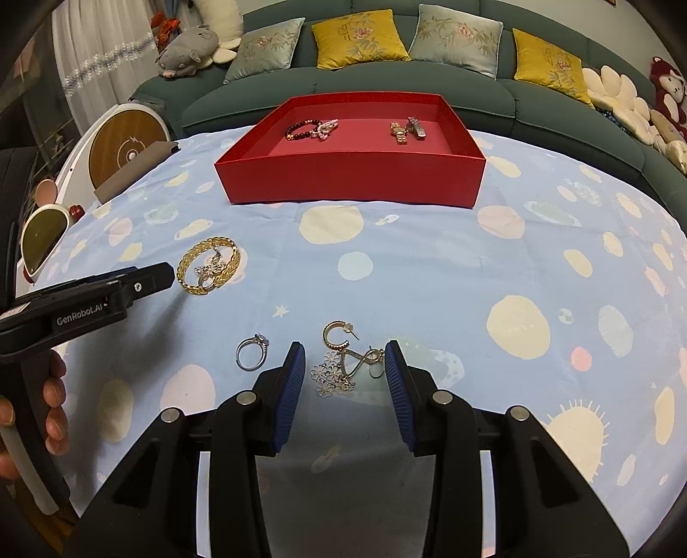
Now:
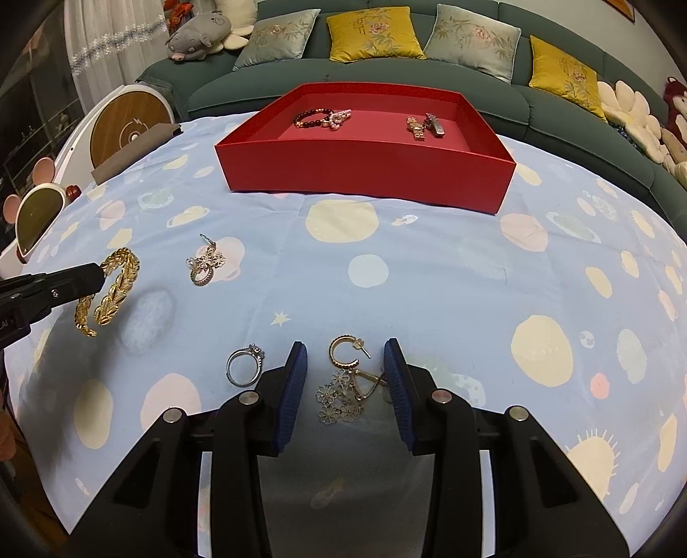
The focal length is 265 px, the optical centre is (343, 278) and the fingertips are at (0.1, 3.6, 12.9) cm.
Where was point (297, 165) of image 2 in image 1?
[289, 177]
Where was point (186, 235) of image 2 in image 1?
[193, 246]
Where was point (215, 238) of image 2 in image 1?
[219, 247]
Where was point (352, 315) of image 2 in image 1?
[341, 305]
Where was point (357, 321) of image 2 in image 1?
[346, 310]
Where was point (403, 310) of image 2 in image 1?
[387, 298]
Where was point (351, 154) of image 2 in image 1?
[335, 164]
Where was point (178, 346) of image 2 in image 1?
[192, 342]
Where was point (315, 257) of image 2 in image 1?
[308, 258]
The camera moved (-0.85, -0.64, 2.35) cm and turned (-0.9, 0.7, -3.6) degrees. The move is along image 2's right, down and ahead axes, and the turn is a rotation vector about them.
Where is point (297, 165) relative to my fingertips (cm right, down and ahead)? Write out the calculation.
In image 1: (289, 177)
Lens distortion: small
With the camera's turn undone = (289, 177) rotated by (0.9, -0.7, 3.6) degrees = (292, 169)
Shift in x = 292 - 297 = -5 px, too small to triangulate
Depth by eye ≈ 19.6 cm
Right of the camera ≈ -3.7 cm
Down from the camera ≈ -9.1 cm
Offset = (right, down, depth) - fingertips = (-3.7, -9.1, 19.6) - (0.1, 3.6, 12.9) = (-3.8, -12.7, 6.7) cm
Between the fingers? no
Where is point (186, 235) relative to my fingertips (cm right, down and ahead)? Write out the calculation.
In image 1: (193, 246)
Lens distortion: too large to triangulate
Depth by eye ≈ 19.5 cm
Right of the camera ≈ -13.5 cm
Down from the camera ≈ -3.7 cm
Offset = (right, down, depth) - fingertips = (-13.5, -3.7, 19.5) - (0.1, 3.6, 12.9) = (-13.6, -7.3, 6.6) cm
Between the fingers? no
